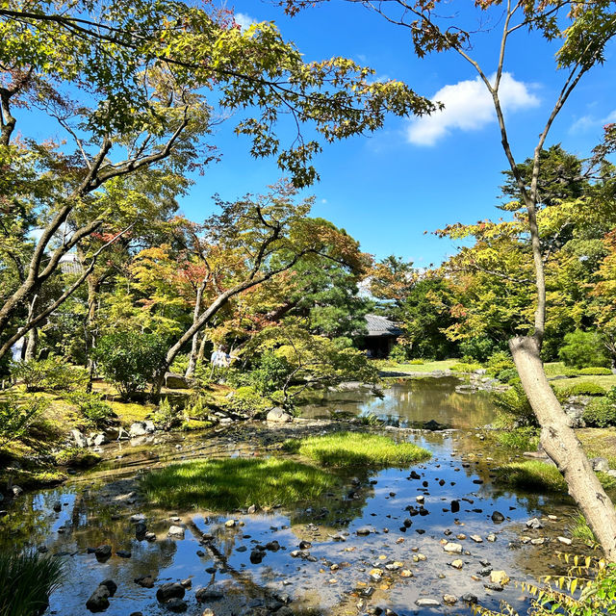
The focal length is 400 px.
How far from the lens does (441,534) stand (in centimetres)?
545

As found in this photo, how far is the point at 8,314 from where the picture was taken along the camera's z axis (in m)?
6.90

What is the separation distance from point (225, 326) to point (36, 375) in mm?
11422

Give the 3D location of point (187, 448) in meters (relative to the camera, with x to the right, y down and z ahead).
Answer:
(-3.13, 3.63, 10.38)

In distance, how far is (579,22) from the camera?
14.4 feet

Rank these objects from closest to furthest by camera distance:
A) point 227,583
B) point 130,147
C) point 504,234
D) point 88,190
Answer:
1. point 227,583
2. point 88,190
3. point 130,147
4. point 504,234

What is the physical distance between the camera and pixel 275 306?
68.1 feet

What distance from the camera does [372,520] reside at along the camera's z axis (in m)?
5.96

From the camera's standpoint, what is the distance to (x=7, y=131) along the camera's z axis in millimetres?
7176

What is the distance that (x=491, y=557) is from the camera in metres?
4.74

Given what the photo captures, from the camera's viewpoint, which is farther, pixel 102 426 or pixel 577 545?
pixel 102 426

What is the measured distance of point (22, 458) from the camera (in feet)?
24.7

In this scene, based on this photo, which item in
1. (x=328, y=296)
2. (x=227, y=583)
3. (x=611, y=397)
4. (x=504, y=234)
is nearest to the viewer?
(x=227, y=583)

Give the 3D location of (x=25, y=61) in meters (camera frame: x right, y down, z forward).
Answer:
(-3.31, -2.89, 4.70)

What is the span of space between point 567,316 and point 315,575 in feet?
72.8

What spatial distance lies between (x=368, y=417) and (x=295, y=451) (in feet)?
17.3

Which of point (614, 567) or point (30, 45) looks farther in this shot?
point (30, 45)

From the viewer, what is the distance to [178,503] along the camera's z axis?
6.41 m

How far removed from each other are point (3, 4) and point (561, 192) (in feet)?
105

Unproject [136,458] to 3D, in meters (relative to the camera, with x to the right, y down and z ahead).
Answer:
(-3.95, 3.46, 9.21)

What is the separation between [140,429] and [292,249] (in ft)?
23.4

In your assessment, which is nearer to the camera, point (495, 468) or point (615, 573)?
point (615, 573)

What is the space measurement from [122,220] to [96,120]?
6.39 meters
